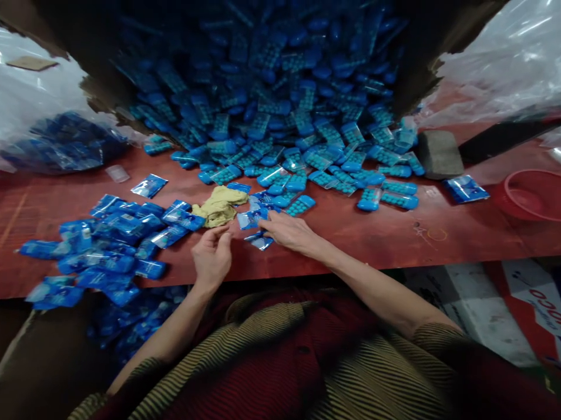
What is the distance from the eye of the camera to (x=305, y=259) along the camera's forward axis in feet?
1.151

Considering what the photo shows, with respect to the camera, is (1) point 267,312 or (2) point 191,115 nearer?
(1) point 267,312

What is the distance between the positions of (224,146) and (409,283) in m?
1.196

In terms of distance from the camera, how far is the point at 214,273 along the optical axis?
0.265m

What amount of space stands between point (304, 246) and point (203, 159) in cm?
35.7

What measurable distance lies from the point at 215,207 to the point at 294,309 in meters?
0.273

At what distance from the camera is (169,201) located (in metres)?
0.412

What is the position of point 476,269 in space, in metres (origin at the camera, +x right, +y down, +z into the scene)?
(0.777, 0.314, 0.781)

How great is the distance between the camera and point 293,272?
0.344 m

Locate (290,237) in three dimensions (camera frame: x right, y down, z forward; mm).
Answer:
(16, 59, 302)

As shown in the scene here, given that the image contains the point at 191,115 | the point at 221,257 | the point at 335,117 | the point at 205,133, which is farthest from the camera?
the point at 335,117

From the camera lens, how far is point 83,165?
425 millimetres

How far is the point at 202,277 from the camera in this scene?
26.6cm

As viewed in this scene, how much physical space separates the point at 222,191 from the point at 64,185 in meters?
0.406

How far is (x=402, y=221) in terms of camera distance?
39.3 cm

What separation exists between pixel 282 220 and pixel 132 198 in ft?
1.175

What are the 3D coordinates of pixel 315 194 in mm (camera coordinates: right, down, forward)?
(75, -46, 413)

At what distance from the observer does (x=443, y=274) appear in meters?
0.783

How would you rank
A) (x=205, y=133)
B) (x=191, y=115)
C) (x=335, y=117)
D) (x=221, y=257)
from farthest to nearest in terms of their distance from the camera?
(x=335, y=117), (x=205, y=133), (x=191, y=115), (x=221, y=257)

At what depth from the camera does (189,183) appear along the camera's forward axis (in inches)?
16.94

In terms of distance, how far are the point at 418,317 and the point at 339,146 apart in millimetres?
409

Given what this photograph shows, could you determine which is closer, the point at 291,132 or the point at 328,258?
the point at 328,258

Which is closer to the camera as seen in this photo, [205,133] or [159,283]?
[159,283]
